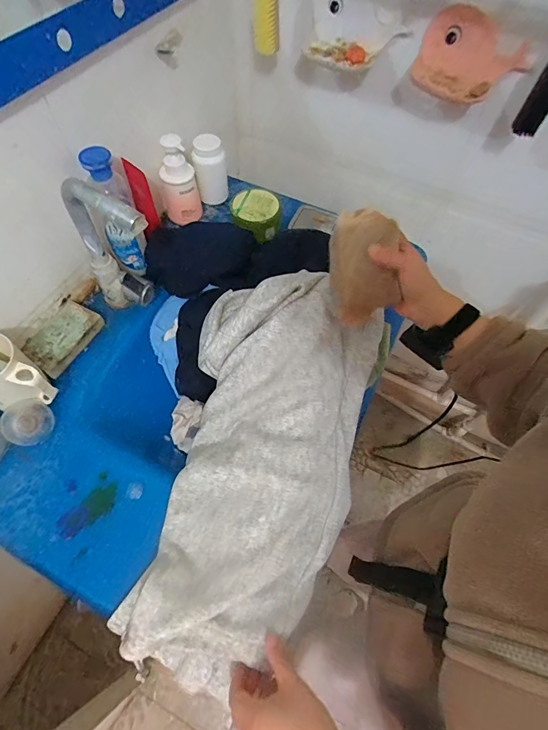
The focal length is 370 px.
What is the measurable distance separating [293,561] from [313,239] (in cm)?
50.9

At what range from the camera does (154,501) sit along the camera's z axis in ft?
1.743

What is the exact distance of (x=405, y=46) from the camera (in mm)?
563

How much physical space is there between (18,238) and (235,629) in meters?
0.569

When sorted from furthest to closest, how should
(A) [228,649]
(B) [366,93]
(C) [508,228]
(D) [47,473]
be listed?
1. (C) [508,228]
2. (B) [366,93]
3. (D) [47,473]
4. (A) [228,649]

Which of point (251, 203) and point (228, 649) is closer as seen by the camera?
point (228, 649)

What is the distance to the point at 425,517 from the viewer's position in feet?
1.575

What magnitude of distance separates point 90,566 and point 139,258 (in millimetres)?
474

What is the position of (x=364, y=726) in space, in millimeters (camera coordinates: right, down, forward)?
(125, 501, 512)

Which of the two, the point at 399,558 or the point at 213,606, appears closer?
the point at 213,606

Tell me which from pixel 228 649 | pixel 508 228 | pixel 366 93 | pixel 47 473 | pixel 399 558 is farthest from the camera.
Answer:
pixel 508 228

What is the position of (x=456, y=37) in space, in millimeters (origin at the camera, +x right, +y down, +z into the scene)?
(255, -456, 515)

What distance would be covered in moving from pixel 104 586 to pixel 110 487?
0.399 ft

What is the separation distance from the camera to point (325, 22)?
57.5 centimetres

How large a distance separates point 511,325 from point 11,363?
2.061 feet

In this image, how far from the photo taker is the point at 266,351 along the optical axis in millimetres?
548

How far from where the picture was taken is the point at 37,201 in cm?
50.8

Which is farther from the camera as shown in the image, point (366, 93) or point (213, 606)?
point (366, 93)

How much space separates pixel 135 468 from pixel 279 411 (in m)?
0.229

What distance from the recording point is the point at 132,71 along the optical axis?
535mm

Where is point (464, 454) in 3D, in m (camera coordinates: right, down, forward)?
(0.657, 0.308, 1.277)

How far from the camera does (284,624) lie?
429mm

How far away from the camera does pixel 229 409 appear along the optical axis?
1.840ft
